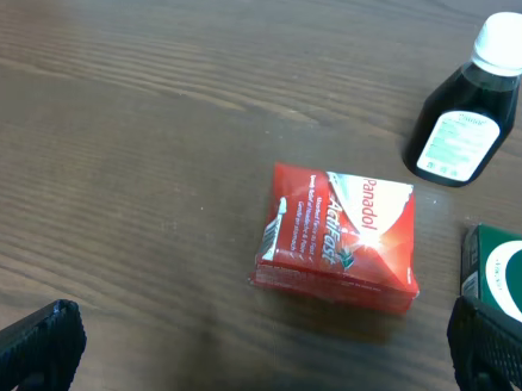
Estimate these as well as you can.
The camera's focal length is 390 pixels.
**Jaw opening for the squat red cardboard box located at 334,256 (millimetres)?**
78 mm

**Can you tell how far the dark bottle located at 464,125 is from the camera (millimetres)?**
231 mm

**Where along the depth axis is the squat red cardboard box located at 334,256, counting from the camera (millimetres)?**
200 mm

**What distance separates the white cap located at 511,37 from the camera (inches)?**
7.7 in

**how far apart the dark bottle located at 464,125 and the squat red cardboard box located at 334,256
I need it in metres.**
0.115 m

